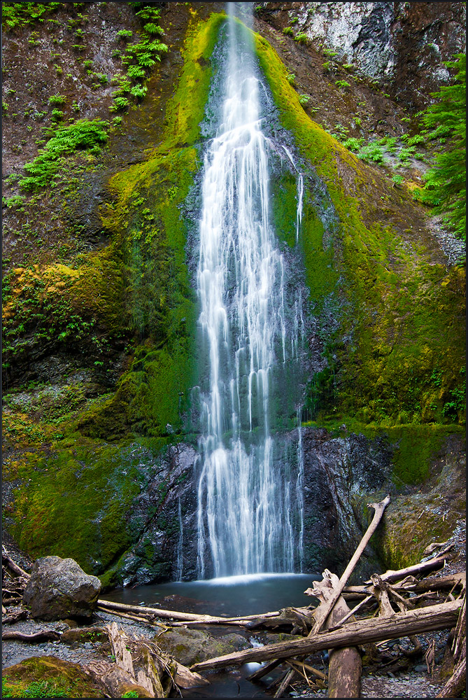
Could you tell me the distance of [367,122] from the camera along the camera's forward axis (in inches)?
573

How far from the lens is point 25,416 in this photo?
9.44 m

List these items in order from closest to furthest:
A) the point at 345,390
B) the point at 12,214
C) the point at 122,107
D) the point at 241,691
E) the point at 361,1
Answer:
the point at 241,691, the point at 345,390, the point at 12,214, the point at 122,107, the point at 361,1

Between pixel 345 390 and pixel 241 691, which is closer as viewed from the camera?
pixel 241 691

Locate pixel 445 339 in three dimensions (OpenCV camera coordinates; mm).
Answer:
(3791, -182, 8516)

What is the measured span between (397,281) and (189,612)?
676 centimetres

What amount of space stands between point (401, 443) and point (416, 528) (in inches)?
70.0

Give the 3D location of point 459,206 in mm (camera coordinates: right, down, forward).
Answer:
(3580, -2274, 7543)

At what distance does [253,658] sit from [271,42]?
55.7ft

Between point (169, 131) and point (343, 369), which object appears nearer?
point (343, 369)

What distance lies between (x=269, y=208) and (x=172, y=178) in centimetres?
239

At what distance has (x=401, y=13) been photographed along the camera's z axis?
15.3m

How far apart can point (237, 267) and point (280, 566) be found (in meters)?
5.77

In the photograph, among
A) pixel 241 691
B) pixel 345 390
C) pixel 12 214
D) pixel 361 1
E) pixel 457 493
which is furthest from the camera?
pixel 361 1

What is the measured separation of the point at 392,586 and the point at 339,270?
5.91 metres

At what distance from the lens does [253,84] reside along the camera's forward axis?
469 inches

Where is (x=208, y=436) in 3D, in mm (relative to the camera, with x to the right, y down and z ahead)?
(-479, 1643, 9023)

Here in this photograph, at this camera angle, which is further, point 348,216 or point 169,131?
point 169,131

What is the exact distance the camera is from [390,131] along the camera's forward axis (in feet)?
47.5

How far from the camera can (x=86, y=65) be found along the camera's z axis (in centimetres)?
1384

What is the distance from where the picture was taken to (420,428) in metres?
8.04

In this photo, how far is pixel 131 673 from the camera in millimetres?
4434

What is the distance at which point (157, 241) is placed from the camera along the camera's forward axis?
34.1 ft
